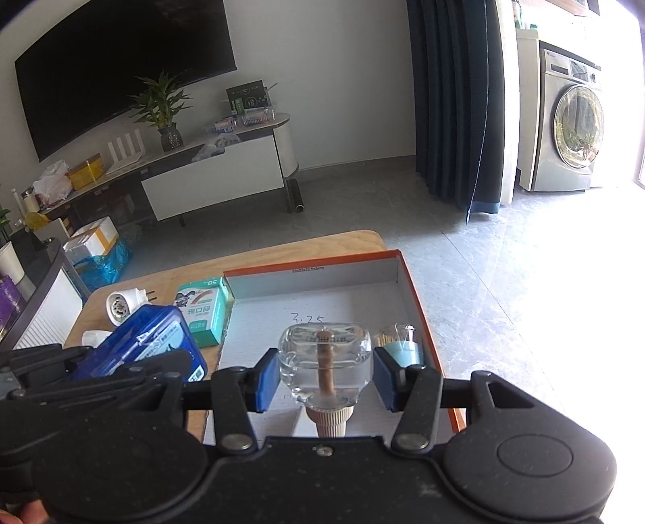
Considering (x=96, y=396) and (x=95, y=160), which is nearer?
(x=96, y=396)

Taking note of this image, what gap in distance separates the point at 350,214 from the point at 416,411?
133.2cm

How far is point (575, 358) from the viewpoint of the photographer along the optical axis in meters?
0.622

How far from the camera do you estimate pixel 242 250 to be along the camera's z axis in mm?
1260

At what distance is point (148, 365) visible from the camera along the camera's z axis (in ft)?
0.429

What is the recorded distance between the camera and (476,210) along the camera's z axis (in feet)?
3.810

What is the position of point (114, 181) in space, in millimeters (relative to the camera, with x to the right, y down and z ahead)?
(-1032, -499, 1148)

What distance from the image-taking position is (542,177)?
1.255 m

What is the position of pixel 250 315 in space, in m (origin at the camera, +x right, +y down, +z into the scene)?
(-0.097, 0.041, 0.382)

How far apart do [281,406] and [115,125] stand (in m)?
1.794

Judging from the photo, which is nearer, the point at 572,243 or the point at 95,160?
the point at 572,243

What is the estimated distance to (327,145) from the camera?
1.591 meters

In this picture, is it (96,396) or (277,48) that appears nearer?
(96,396)

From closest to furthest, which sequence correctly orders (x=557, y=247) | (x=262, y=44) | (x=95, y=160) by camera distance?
(x=557, y=247)
(x=262, y=44)
(x=95, y=160)

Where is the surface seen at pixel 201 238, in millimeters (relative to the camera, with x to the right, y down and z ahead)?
(-613, -226, 1403)

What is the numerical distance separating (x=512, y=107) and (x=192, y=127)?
1.578 metres

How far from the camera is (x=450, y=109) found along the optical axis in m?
1.031

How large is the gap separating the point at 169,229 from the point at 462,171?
1552 mm

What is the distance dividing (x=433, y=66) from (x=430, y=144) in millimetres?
393

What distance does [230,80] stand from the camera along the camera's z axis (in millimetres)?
1241

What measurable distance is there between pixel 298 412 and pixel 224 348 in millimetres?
133

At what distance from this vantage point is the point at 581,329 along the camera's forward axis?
0.684 m

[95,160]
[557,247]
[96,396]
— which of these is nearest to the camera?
[96,396]
